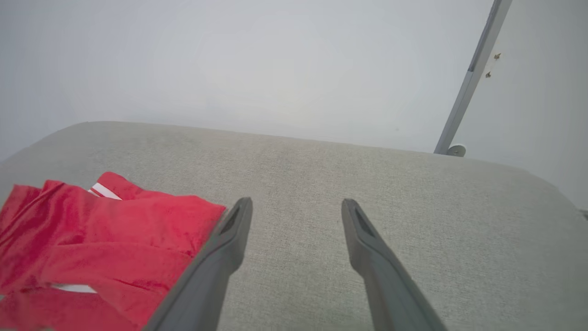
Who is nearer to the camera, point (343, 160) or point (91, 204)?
It looks like point (91, 204) is nearer.
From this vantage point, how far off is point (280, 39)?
Depth: 49.4 centimetres.
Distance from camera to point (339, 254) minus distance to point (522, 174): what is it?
-11.6 centimetres.
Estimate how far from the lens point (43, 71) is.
Approximately 67.0 centimetres.
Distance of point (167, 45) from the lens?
55.5 centimetres.
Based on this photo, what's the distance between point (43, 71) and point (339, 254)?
They're about 101.9 centimetres apart.
